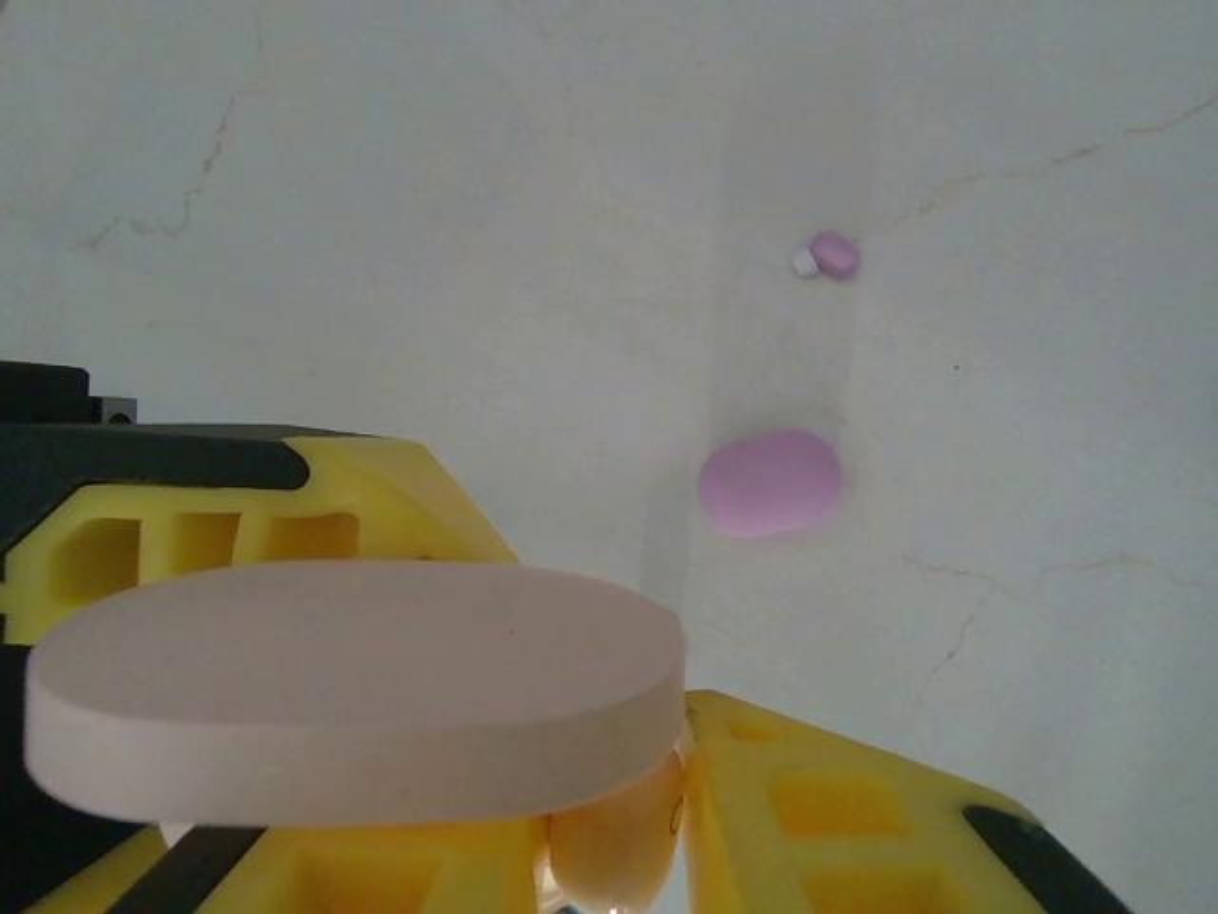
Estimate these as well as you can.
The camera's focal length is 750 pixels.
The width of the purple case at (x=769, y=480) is 4.2 centimeters.
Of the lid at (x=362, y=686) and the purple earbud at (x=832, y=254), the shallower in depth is the lid.
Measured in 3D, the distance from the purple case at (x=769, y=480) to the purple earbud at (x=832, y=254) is 10.0 centimeters.
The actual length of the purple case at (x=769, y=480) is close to 5.9 centimeters.
